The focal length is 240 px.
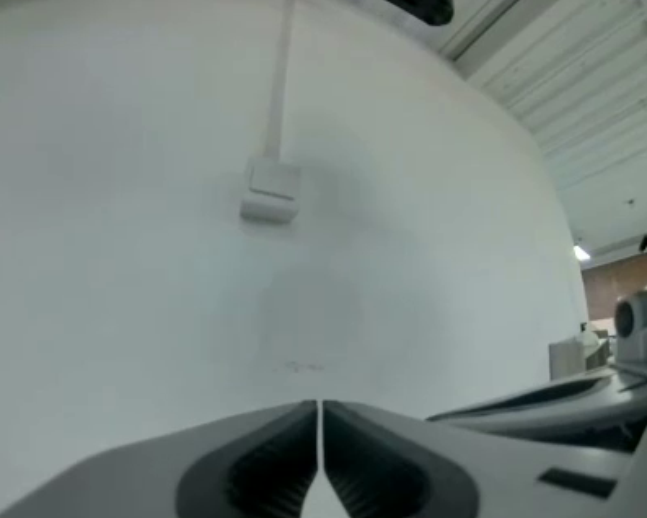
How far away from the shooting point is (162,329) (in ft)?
0.883

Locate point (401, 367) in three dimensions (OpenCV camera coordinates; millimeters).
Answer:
(137, 187, 391)

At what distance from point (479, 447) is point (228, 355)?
0.305 meters

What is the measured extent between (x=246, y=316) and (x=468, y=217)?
0.611 m

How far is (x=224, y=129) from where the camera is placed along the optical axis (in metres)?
0.386

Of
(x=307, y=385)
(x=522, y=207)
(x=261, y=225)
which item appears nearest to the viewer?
(x=307, y=385)

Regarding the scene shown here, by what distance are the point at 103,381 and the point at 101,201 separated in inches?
9.59

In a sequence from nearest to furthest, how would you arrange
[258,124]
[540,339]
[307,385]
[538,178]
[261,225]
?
[307,385], [261,225], [258,124], [540,339], [538,178]

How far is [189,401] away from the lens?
256mm

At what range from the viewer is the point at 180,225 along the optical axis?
0.316 meters

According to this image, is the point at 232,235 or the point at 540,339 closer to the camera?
the point at 232,235

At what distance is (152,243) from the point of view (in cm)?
29.4

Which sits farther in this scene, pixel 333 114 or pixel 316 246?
pixel 333 114

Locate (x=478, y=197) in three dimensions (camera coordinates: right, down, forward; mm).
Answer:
(469, -194, 674)

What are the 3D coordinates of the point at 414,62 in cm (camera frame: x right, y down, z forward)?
(35.5, -78.7, 81.6)

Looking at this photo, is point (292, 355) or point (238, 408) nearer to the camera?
point (238, 408)

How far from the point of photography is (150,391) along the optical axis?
240 millimetres

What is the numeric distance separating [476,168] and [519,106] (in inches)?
51.16

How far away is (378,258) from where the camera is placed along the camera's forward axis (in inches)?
17.26

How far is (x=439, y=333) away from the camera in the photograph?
449mm

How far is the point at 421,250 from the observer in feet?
1.613

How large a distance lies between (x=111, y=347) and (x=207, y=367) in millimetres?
126

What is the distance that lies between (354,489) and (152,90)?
0.584 metres
